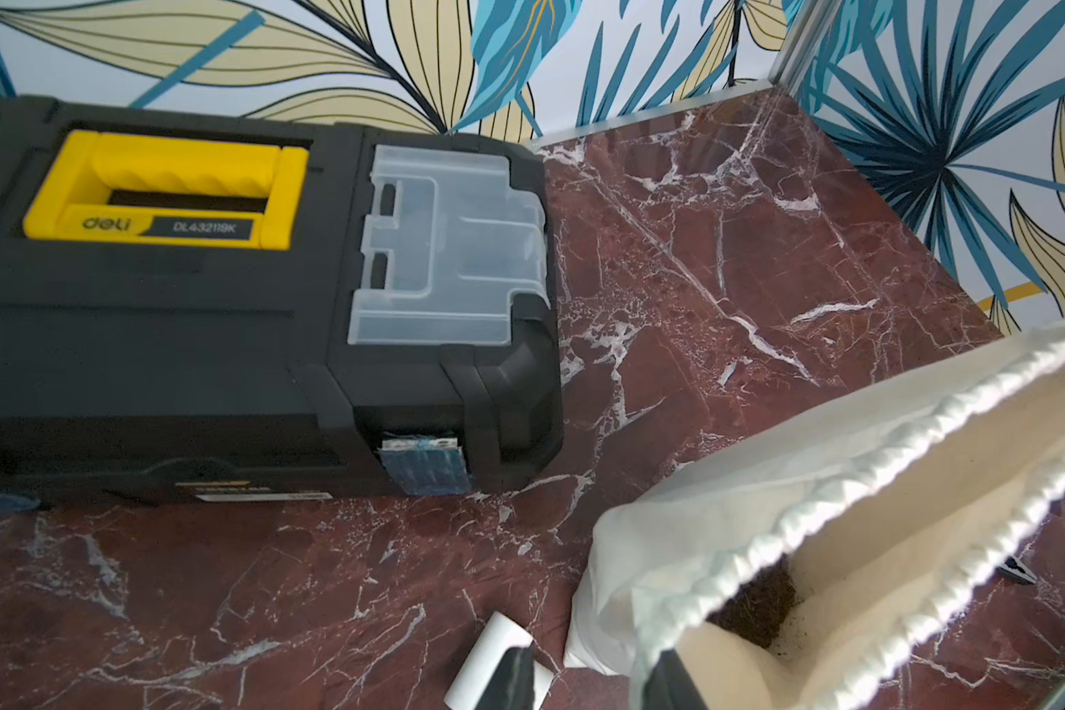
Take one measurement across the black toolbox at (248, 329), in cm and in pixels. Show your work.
Real size ≈ 20.1 cm
Edges: (246, 484), (252, 120)
Apparent size = √((252 − 246)² + (484 − 120)²) = 364 px
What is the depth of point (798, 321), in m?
0.52
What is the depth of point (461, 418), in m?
0.24
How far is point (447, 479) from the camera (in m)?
0.29
